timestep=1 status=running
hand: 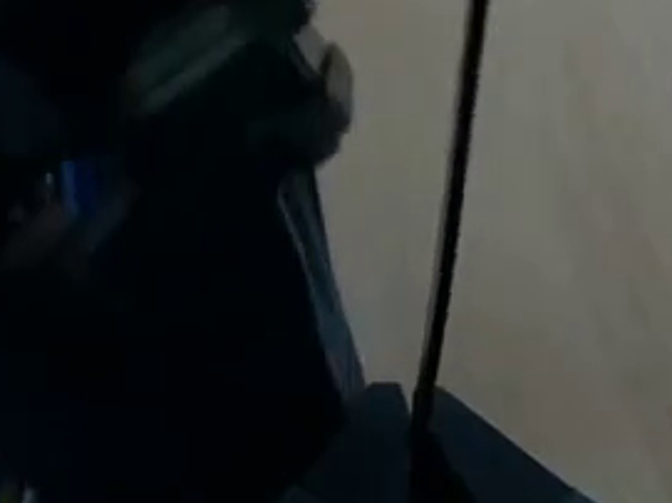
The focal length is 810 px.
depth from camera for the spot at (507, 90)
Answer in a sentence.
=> I'd say 21.2 centimeters.
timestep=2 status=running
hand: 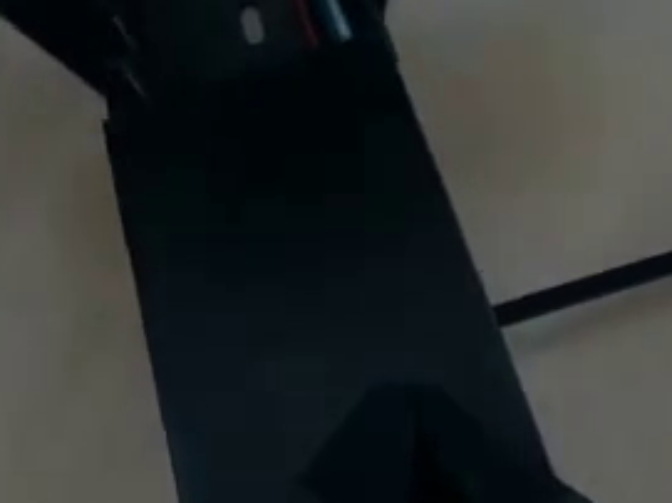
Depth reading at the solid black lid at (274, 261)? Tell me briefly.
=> 11.7 centimeters.
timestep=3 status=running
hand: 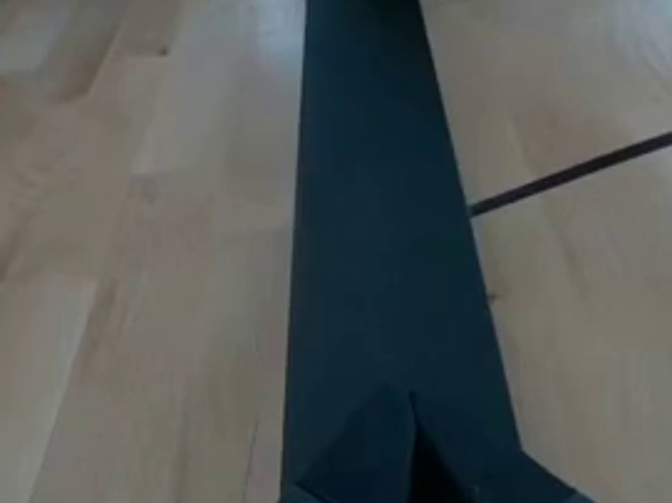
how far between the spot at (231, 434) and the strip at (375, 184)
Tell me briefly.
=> Roughly 8.8 centimeters.
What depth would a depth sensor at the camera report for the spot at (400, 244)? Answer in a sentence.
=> The spot at (400, 244) sits about 22.2 centimeters away.
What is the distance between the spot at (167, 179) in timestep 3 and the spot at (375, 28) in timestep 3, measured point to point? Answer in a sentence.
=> It's about 11.7 centimeters.
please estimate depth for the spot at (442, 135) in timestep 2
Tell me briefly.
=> Somewhere near 15.9 centimeters.
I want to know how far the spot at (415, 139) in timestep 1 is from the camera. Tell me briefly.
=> 20.7 centimeters, roughly.
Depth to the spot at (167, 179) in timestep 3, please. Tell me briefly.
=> Roughly 37.3 centimeters from the viewpoint.
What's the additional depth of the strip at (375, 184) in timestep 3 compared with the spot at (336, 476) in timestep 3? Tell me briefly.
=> Looks like 17.2 centimeters.
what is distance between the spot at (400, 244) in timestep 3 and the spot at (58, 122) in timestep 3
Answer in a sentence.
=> I get 28.1 centimeters.
